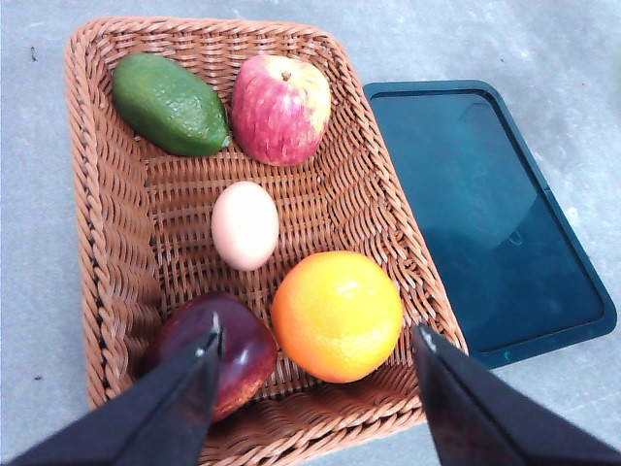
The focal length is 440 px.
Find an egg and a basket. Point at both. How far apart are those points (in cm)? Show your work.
Egg: pixel (245, 224), depth ≈ 27.1 cm
Basket: pixel (116, 233), depth ≈ 25.1 cm
Difference in the image plane ≈ 6.9 cm
Depth difference = 27.1 - 25.1 = 2.0 cm
Straight-line distance = sqrt(difference in the image plane^2 + depth difference^2) = sqrt(6.9^2 + 2.0^2) = 7.2 cm
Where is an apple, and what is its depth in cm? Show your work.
Location: (279, 110)
Opposite edges: (272, 165), (288, 57)
Size in the image = sqrt((288 - 272)^2 + (165 - 57)^2) = 109 px
True size ≈ 7.5 cm
Distance from the camera = focal length * true size / size in the image = 440 * 7.5 / 109 = 30.3 cm
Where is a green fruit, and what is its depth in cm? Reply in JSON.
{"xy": [171, 104], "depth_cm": 28.6}
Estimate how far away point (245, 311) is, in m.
0.232
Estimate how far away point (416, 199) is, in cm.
38.0
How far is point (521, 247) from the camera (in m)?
0.386
